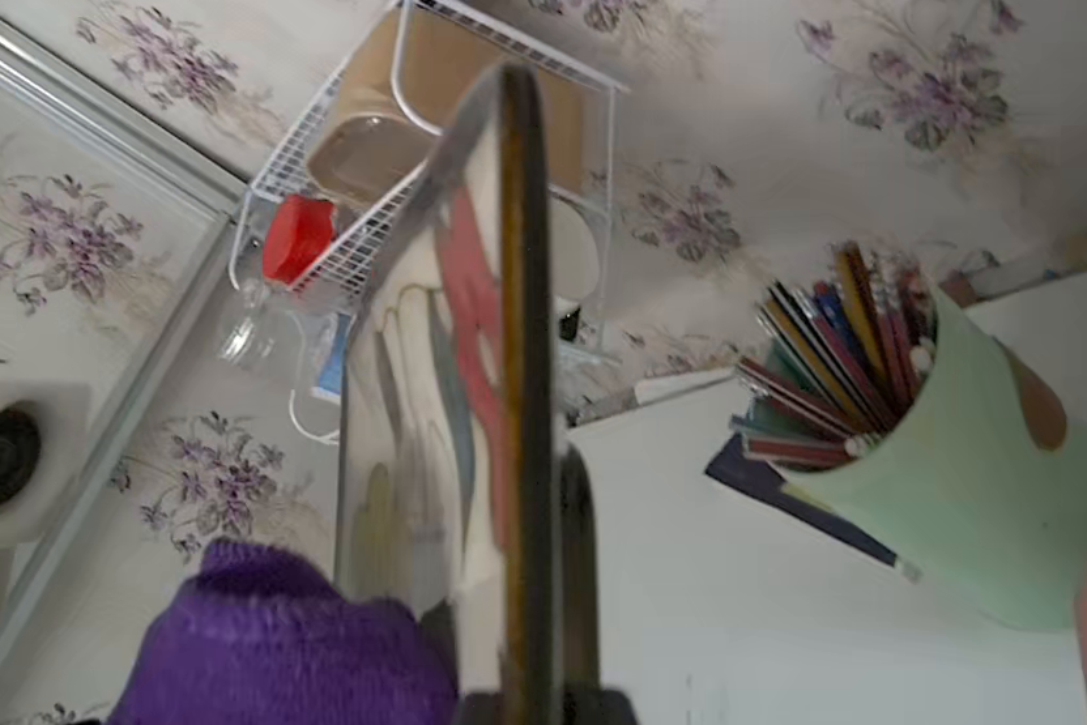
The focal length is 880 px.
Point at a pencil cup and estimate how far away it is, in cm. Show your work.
Pixel: (1001, 493)
Opposite edges: (919, 567), (1056, 399)
Size in the image = √((1056 − 919)² + (567 − 399)²) = 217 px
Real size ≈ 9.5 cm
Depth = focal length × real size ÷ size in the image = 880 × 9.5 ÷ 217 = 38.5 cm
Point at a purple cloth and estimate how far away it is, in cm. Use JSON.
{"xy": [277, 721], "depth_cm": 13.0}
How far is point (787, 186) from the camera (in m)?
0.62
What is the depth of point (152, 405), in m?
0.75
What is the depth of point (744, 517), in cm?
63.4
